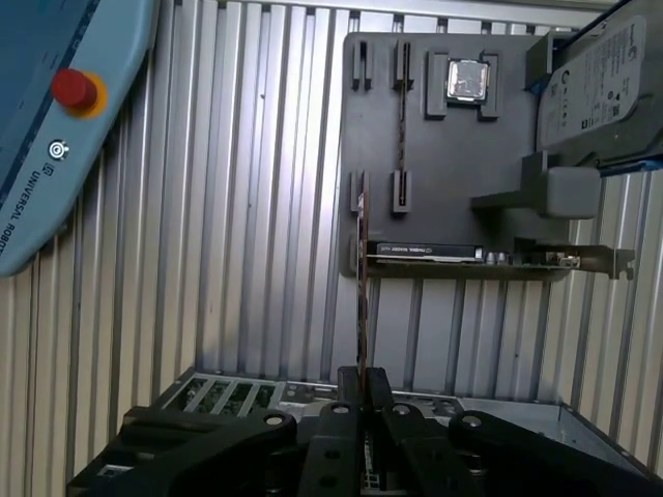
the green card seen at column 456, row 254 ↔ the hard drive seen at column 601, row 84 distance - 15.0cm.
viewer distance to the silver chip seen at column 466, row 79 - 34.6cm.
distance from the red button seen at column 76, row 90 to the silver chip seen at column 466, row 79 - 31.1cm.
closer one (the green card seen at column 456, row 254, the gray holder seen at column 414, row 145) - The green card.
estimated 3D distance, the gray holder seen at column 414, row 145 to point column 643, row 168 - 17.1cm.
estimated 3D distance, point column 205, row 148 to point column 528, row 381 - 36.8cm.
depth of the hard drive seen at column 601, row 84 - 27.5cm.
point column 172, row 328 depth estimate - 37.9cm.
